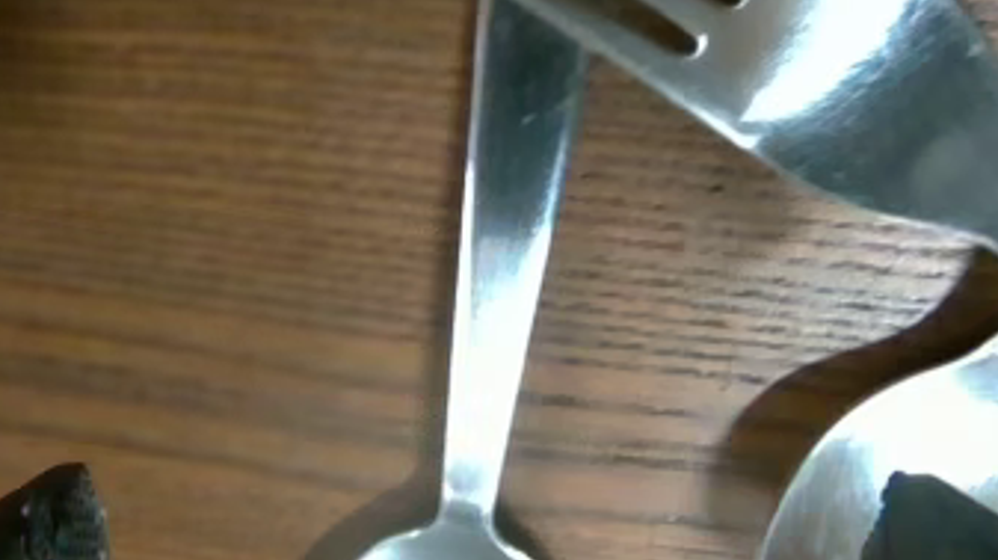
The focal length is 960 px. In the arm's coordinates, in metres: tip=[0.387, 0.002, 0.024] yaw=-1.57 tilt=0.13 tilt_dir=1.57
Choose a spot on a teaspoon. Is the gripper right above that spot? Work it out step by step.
Teaspoon: pixel (510, 288)
Going straight down, the gripper lands at: (517, 334)
Error right in the image ≈ -0.001 m
Error up in the image ≈ 0.007 m
Image right, in the arm's axes = (cos(yaw), sin(yaw)) = (cos(-1.57), sin(-1.57)) = (0.001, -1.000)
Image up, in the arm's axes = (-sin(yaw), cos(yaw)) = (1.000, 0.001)
Move = error right * image right + error up * image up = -0.001 * (0.001, -1.000) + 0.007 * (1.000, 0.001) = (0.007, 0.001) m
Goal = tip + move = (0.387, 0.002) + (0.007, 0.001) = (0.394, 0.003) m
Distance to move = sqrt(0.007^2 + 0.001^2) = 0.007 m
Lined up (within 0.02 m)? 0.007 < 0.02, so yes
